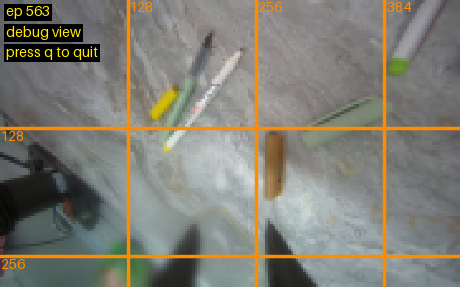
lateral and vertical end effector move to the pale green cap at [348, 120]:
right by 3.4 inches; up by 1.8 inches
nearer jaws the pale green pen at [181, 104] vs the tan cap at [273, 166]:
the tan cap
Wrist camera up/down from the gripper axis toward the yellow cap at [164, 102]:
up
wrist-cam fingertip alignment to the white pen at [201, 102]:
left by 1.1 inches; up by 1.9 inches
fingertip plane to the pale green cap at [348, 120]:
1.9 inches
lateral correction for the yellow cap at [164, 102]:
left by 2.8 inches
